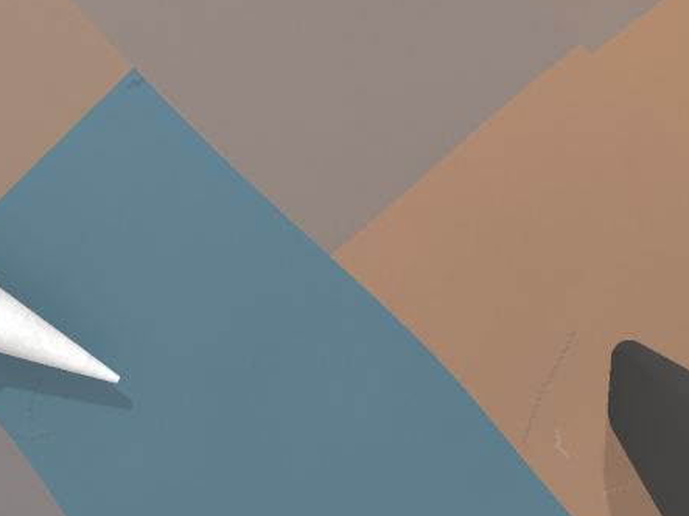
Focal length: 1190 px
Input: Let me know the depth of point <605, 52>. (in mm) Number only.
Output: 172
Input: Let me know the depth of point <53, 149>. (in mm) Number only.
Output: 169
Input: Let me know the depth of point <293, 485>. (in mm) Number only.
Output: 187
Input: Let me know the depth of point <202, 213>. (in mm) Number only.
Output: 174
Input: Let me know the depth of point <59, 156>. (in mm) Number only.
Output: 170
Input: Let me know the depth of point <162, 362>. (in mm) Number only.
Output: 179
